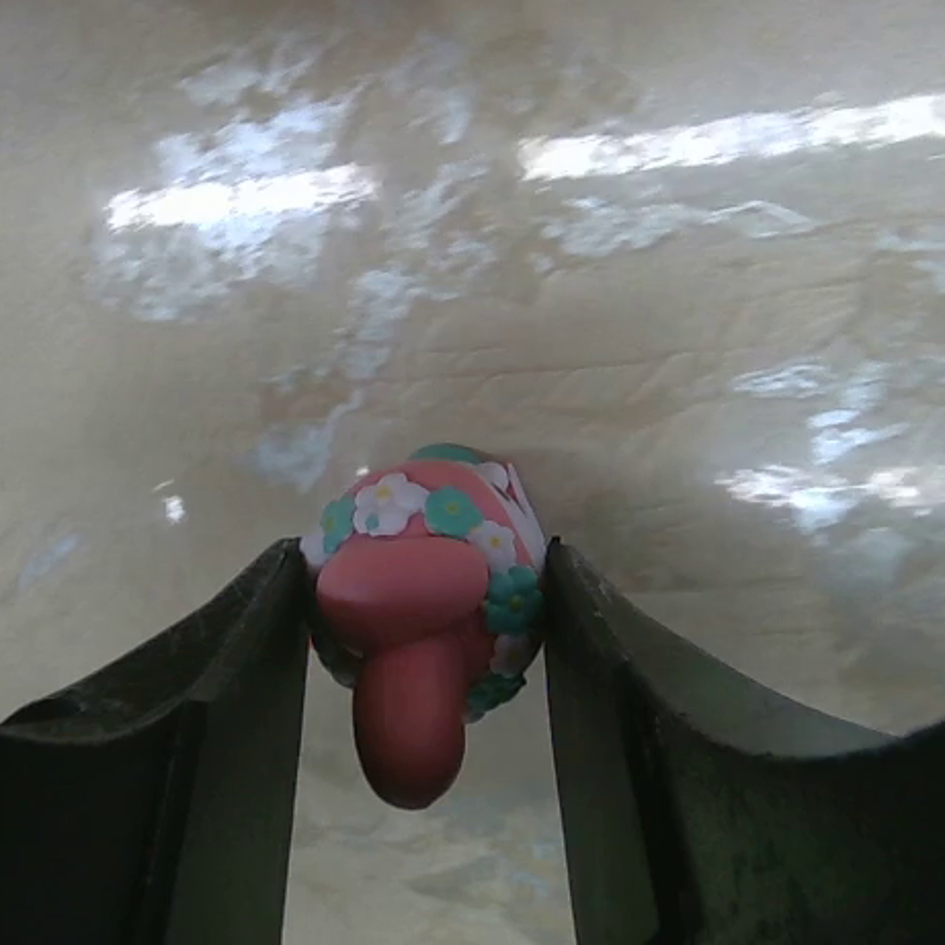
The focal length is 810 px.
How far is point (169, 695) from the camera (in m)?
0.079
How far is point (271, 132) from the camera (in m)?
0.164
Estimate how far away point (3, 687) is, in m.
0.208
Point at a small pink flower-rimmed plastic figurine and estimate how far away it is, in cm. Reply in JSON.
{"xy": [427, 556], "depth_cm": 11.9}
